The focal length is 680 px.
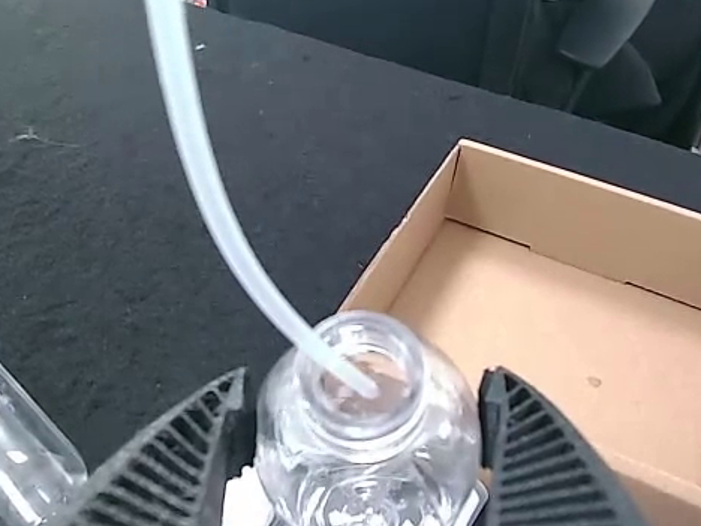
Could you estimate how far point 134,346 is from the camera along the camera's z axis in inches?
12.48

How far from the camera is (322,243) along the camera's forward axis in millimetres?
377

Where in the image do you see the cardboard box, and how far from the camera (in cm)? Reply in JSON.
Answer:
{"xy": [608, 212], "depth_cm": 34.3}

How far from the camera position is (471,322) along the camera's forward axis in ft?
1.12

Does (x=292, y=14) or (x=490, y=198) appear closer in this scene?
(x=490, y=198)

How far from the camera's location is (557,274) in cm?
37.0

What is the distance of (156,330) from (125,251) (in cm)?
6.1

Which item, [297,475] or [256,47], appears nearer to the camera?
[297,475]

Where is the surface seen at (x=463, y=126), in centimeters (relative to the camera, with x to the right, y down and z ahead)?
(7.6, -9.2, 45.9)

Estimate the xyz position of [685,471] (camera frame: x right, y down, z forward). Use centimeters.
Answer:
(14.0, 8.7, 29.0)

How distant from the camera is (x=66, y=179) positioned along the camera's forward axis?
407 mm

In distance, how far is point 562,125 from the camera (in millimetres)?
464

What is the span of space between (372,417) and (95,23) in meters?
0.52

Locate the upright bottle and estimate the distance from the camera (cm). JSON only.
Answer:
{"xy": [370, 475], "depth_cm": 12.0}

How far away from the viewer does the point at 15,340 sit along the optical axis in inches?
12.63

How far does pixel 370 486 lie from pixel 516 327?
0.23 meters

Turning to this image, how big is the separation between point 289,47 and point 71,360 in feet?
1.03

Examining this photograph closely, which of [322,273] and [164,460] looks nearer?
[164,460]

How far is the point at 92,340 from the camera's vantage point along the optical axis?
319 millimetres
